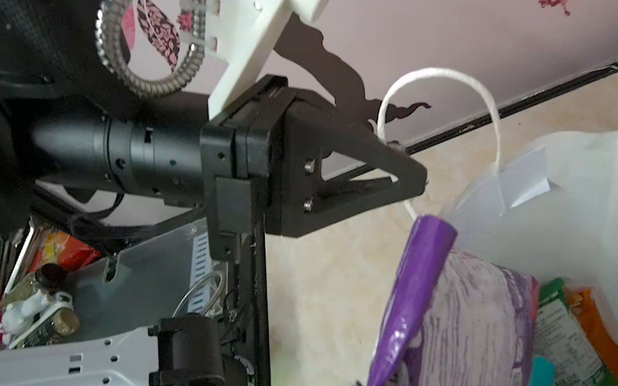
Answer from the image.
When you look at this photo, can you tell me which of the two, point <148, 266> or point <99, 0>, is positioned farther away from the camera that took it?
Answer:
Point <148, 266>
Is point <312, 76> in excess of 40 inches from the lens?
Answer:
No
Checking: how far is point <9, 27> from my camera right now, in inches?
Answer:
6.4 inches
Determine whether point <590, 382> or point <339, 71> is closer to the camera.
Answer:
Point <590, 382>
Could you estimate how far point <27, 366> is from the camera, in inches?
Answer:
14.2 inches
